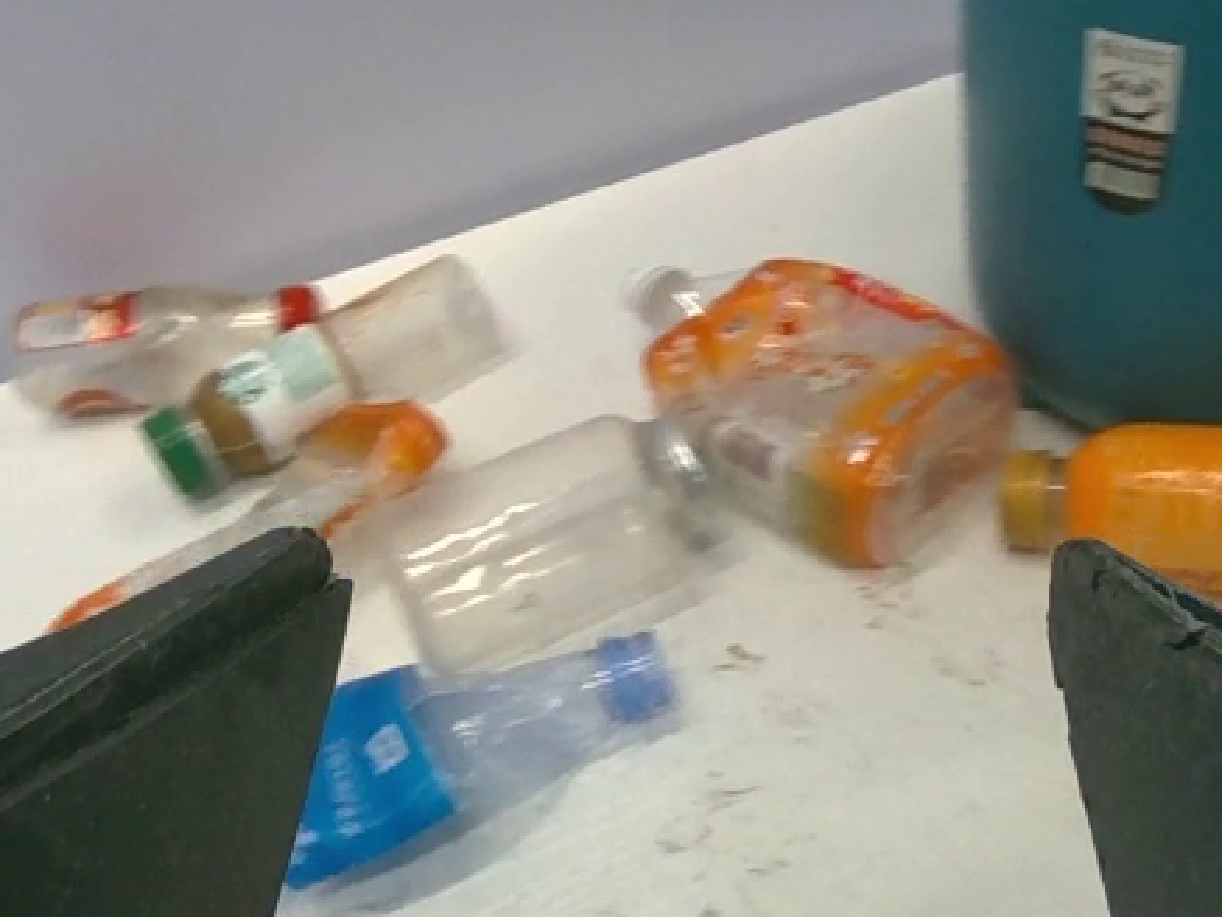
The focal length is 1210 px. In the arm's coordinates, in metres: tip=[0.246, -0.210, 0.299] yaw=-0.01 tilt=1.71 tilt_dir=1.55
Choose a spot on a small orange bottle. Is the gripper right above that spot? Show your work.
Small orange bottle: at (1184, 490)
Where the gripper would land: below the image
Gap right in the image: about 0.158 m
Gap up in the image: about 0.219 m
Image right, in the arm's axes = (cos(yaw), sin(yaw)) = (cos(-0.01), sin(-0.01)) = (1.000, -0.010)
Image up, in the arm's axes = (-sin(yaw), cos(yaw)) = (0.010, 1.000)
Move = gap right * image right + gap up * image up = 0.158 * (1.000, -0.010) + 0.219 * (0.010, 1.000) = (0.160, 0.217) m
New position = tip + move = (0.246, -0.210) + (0.160, 0.217) = (0.406, 0.007) m
Length of the move = sqrt(0.160^2 + 0.217^2) = 0.270 m
Lined up (within 0.02 m)? 0.270 >= 0.02, so no
